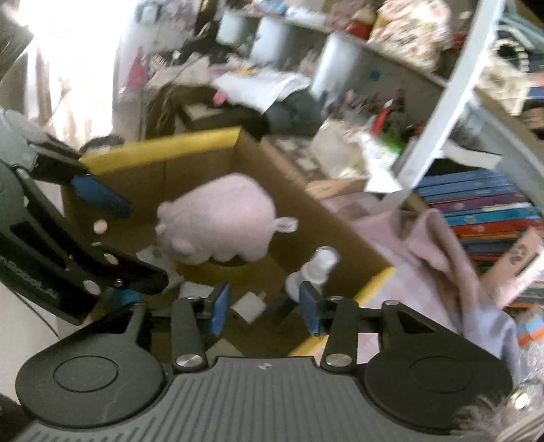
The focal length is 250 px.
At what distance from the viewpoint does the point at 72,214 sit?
7.67 inches

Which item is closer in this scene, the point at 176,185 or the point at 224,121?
the point at 176,185

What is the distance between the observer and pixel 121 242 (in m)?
0.266

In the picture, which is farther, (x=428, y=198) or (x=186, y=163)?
(x=428, y=198)

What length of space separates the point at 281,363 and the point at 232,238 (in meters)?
0.160

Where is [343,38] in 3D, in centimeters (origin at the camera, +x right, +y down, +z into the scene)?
(22.9, -54.3, 55.5)

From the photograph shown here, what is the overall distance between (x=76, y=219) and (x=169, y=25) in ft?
7.818

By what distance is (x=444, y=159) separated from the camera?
44.8 centimetres

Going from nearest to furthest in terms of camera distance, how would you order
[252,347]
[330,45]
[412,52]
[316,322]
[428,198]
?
[316,322]
[252,347]
[412,52]
[428,198]
[330,45]

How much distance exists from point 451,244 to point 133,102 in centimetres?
267.0

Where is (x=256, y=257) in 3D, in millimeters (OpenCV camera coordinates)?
(-8, 29, 238)

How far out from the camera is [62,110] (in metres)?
1.689

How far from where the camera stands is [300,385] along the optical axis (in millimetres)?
49

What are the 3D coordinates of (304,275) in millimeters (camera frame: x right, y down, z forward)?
(32, 39, 197)

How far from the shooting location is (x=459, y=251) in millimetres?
338

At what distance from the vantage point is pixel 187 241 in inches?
7.91

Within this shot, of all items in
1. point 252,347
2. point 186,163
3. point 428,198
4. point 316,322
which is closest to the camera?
point 316,322

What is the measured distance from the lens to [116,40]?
152.1 centimetres

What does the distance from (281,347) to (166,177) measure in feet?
0.723

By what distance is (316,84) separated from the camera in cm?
67.2

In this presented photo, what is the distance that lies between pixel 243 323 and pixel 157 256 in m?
0.116

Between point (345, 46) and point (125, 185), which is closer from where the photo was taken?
point (125, 185)

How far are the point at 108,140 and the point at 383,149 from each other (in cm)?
133.9
